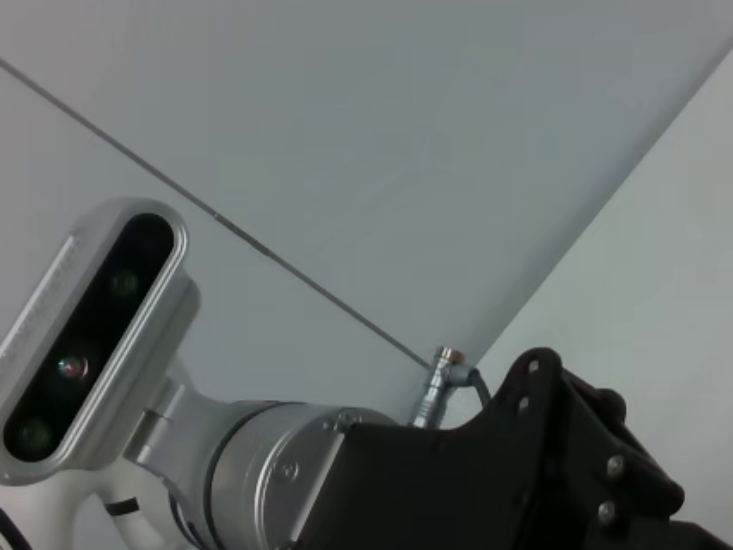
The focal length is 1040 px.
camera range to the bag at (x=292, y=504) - No bag in view
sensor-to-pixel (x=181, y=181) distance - 27 in
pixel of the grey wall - (x=431, y=50)
